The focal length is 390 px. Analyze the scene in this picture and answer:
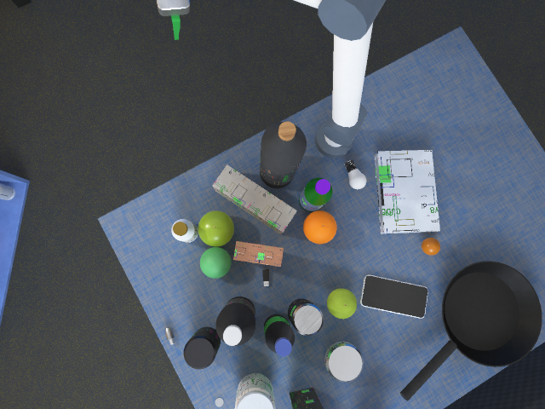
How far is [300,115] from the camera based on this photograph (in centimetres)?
100.9

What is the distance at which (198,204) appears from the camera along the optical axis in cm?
96.2

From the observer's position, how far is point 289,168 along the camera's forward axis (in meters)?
0.777

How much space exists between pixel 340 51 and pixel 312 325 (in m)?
0.532

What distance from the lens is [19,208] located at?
1763 millimetres

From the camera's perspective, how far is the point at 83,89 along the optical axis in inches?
73.87

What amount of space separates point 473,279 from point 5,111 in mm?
2061

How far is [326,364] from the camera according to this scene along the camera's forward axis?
0.892 meters

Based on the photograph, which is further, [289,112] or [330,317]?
[289,112]

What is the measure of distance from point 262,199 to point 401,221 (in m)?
0.346

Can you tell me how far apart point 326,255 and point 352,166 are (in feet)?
0.747

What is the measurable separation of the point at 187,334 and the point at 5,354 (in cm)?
127.1

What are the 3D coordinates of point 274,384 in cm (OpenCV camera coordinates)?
(0.5, 41.9, 90.8)

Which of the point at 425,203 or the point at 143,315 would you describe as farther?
the point at 143,315

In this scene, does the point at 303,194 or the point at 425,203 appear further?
the point at 425,203

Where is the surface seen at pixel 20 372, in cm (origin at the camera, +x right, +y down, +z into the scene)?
(-108.0, 72.2, 167.6)

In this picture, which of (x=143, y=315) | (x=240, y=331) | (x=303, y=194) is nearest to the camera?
(x=240, y=331)

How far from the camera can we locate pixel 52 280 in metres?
1.739

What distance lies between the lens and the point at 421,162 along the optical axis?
97.9 cm

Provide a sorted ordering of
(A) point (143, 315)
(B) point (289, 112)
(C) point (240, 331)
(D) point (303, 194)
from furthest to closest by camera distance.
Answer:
(B) point (289, 112), (A) point (143, 315), (D) point (303, 194), (C) point (240, 331)

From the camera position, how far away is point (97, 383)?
1.684 m

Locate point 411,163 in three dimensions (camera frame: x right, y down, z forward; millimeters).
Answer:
(348, -103, 977)

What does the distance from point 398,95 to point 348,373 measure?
2.306 feet
